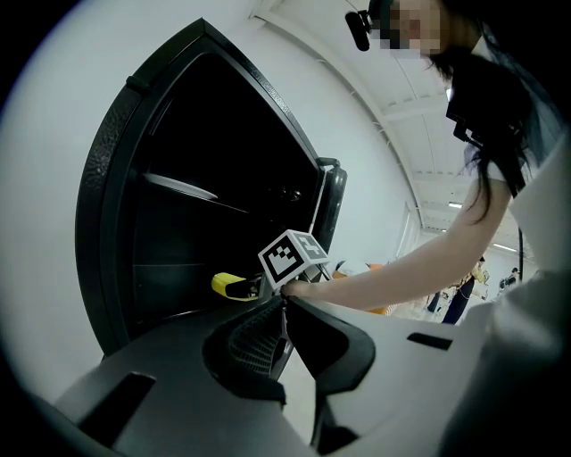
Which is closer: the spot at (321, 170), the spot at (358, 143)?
the spot at (321, 170)
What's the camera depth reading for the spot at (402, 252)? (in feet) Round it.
10 feet
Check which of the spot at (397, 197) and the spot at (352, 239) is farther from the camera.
the spot at (397, 197)
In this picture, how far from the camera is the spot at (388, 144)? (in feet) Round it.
6 feet
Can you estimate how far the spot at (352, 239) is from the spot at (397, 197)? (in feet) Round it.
6 feet
